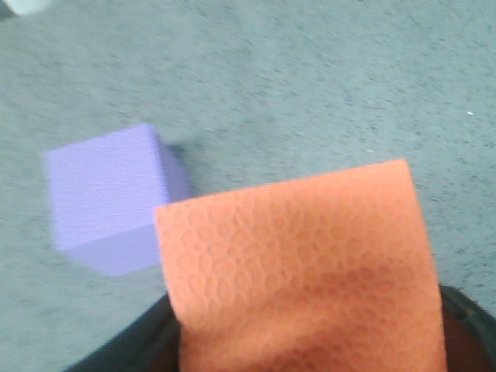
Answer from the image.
> I'm curious how wide the purple cube is. Measure in meters.
0.080 meters
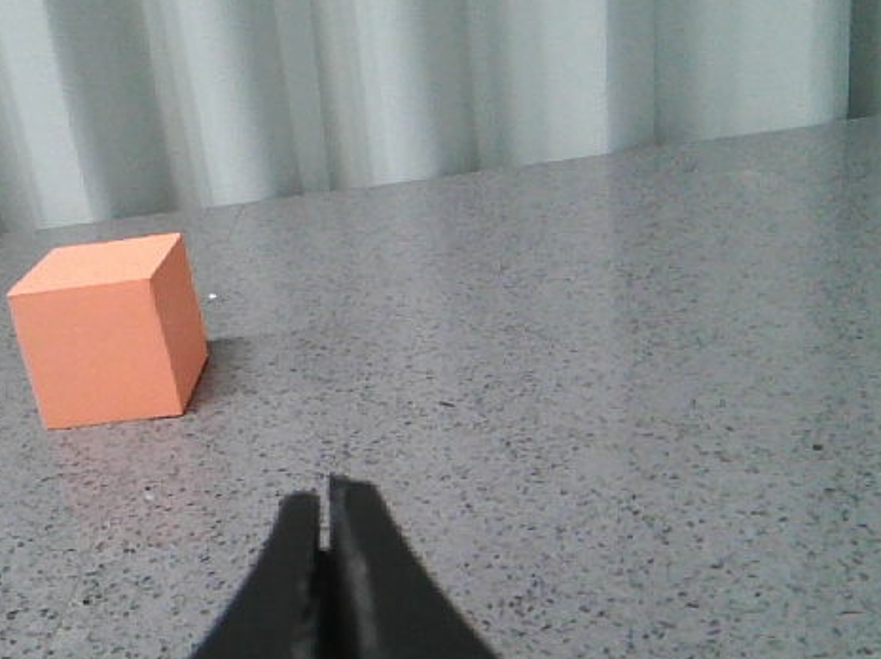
> I'm curious how wide the orange cube is. Measure in meters.
0.082 meters
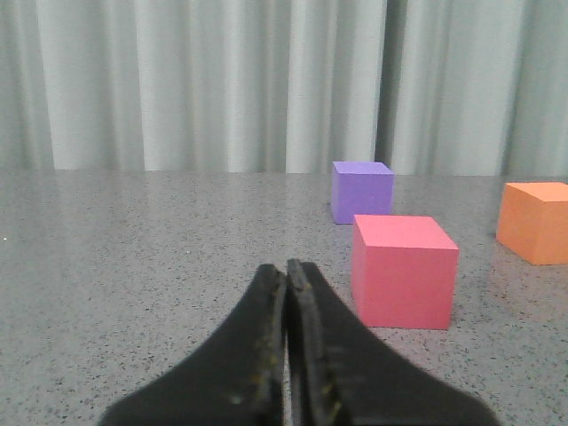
> I'm curious how wide the pinkish-red cube at <405, 256> is. Measure in meters.
0.074 meters
